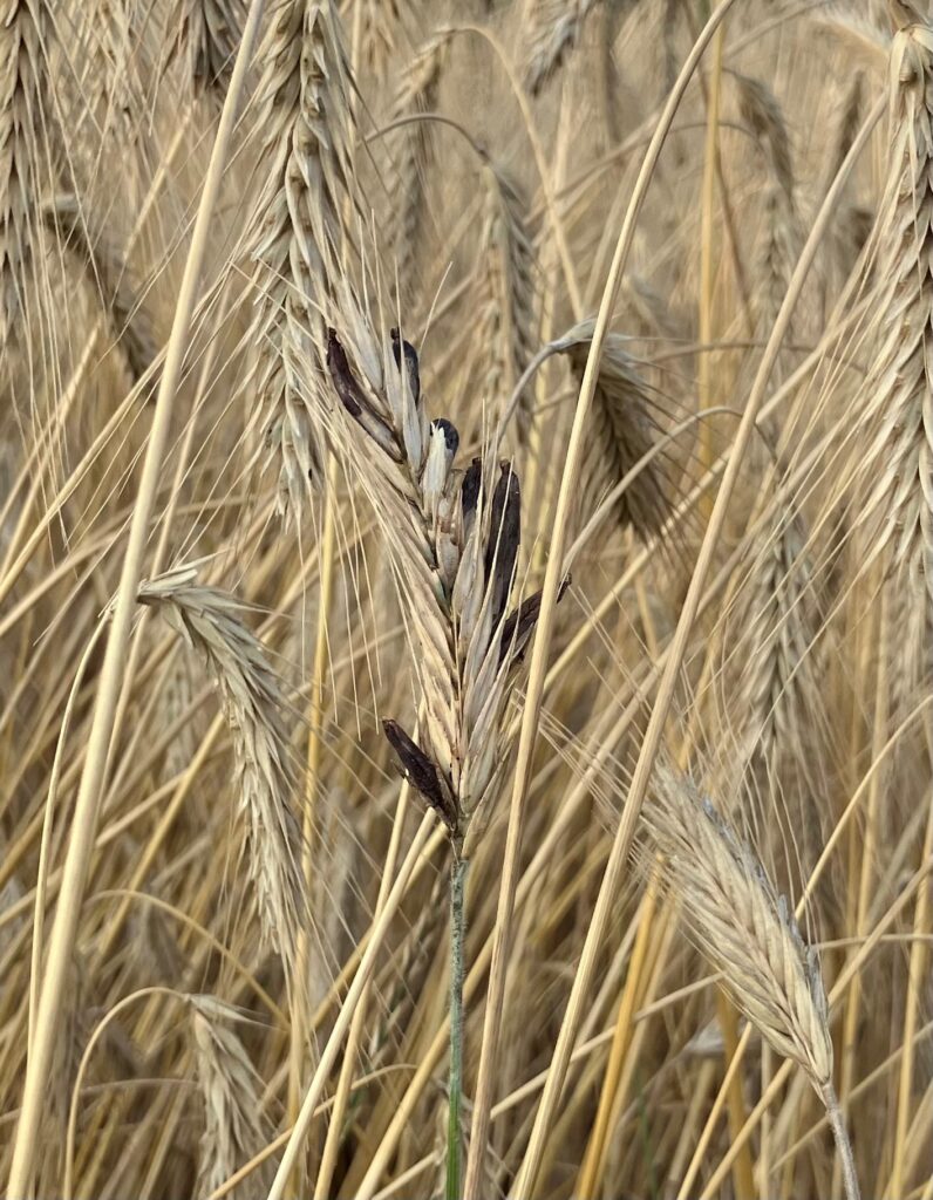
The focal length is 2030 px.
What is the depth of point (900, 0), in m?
0.35
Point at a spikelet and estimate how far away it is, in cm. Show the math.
Location: (438, 570)
Opposite edges: (347, 297), (468, 853)
Size in pixels = √((468 - 347)² + (853 - 297)²) = 569 px
True size ≈ 8.5 cm
Depth = focal length · true size / size in pixels = 2030 · 8.5 / 569 = 30.3 cm
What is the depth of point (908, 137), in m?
0.35
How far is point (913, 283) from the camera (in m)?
0.36
